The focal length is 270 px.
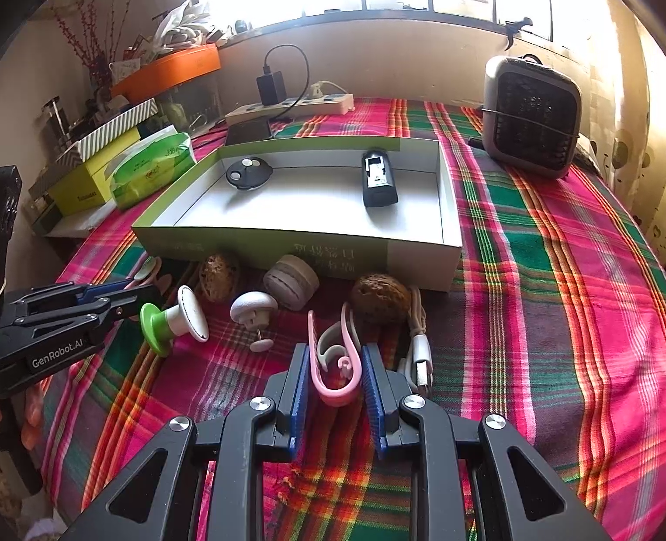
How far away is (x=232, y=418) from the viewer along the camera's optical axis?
68 mm

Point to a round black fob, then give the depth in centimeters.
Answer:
[248, 172], 24.4 centimeters

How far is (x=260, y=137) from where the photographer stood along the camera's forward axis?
1.120ft

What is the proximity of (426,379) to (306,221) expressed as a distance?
0.473 feet

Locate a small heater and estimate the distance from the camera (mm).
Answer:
(532, 118), 191 mm

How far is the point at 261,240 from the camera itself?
15.1 centimetres

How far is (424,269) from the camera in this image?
13.8 cm

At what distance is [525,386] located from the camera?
10.1cm

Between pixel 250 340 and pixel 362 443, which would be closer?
pixel 362 443

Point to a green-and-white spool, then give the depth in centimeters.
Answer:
(174,321), 12.4 centimeters

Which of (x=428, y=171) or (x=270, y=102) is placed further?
(x=270, y=102)

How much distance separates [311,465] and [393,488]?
0.121 feet

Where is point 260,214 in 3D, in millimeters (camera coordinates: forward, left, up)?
(217, 60, 47)

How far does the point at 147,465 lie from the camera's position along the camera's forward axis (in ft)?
0.14

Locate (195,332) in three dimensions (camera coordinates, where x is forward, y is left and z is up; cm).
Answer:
(12.3, 7.1, -3.1)

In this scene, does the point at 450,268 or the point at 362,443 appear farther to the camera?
the point at 450,268

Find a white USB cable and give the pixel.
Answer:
(418, 354)

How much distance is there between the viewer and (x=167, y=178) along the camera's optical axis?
0.30 meters

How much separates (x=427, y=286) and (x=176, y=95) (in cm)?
63.4

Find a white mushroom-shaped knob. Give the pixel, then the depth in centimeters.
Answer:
(253, 310), 12.9 centimeters

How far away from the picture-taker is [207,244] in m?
0.17

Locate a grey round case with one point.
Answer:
[290,282]

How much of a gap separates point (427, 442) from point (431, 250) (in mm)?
92
